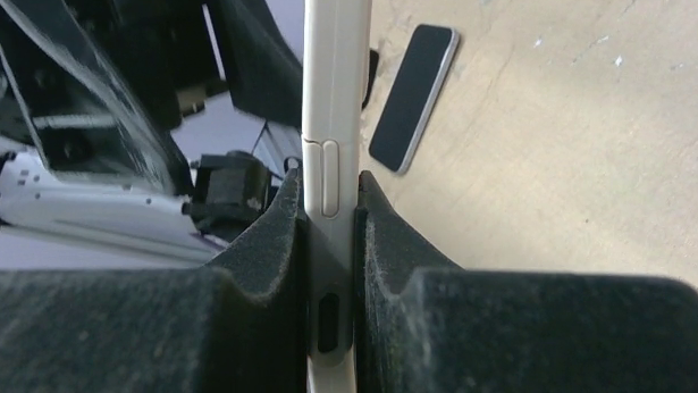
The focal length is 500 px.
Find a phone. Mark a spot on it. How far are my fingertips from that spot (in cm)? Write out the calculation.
Where the fingertips would meet: at (333, 180), depth ≈ 15.0 cm
Phone: at (434, 42), depth ≈ 47.4 cm
Ahead = object depth − fingertip depth = 47.4 − 15.0 = 32.4 cm
Right of the fingertips ≈ 9.3 cm
Down from the fingertips ≈ -9.9 cm
Total distance = √(ahead² + right² + down²) = √(32.4² + 9.3² + (-9.9)²) = 35.1 cm
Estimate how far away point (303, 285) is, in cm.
10.2
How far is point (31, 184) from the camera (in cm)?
47.5
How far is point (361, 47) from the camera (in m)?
0.095
